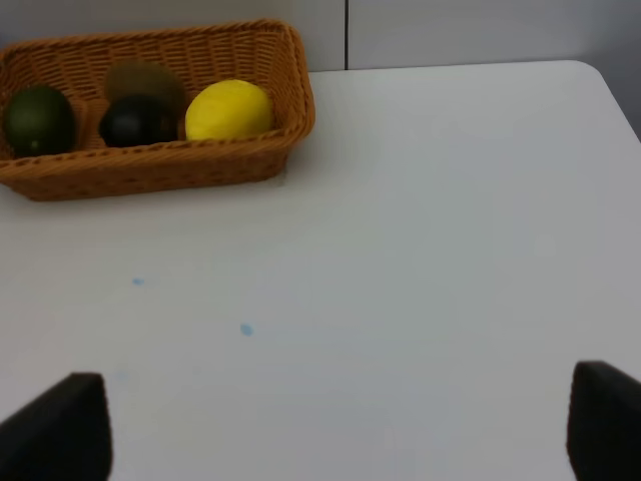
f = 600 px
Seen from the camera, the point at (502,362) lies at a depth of forty-two centimetres.
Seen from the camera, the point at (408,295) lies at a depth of forty-six centimetres.
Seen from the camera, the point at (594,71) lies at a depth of sixty-six centimetres.
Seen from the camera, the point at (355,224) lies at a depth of fifty-two centimetres.
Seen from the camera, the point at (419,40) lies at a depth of sixty-five centimetres.
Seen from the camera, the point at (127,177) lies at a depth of fifty-one centimetres.
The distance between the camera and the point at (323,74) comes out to sixty-eight centimetres.
